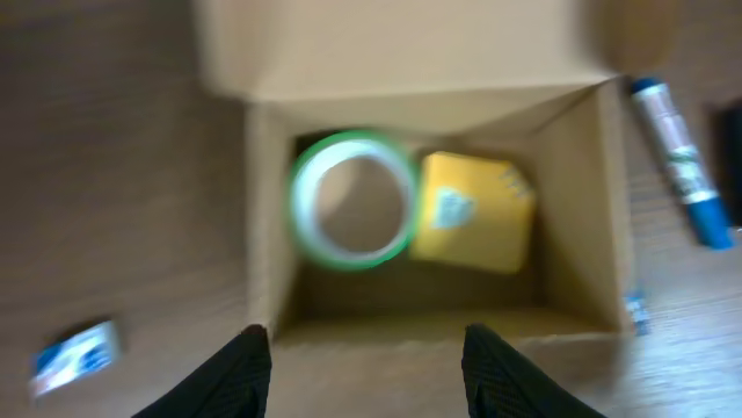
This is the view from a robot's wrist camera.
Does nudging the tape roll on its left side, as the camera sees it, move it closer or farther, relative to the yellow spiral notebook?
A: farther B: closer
B
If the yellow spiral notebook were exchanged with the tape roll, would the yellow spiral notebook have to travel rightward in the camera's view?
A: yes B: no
B
